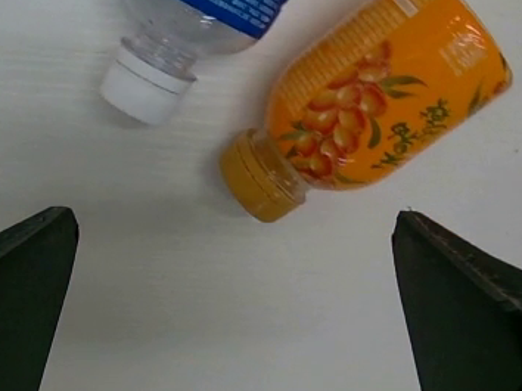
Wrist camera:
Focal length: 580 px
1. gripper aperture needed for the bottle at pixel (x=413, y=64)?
Looks like 0.058 m.
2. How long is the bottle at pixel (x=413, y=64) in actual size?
I make the bottle at pixel (x=413, y=64) about 0.115 m.
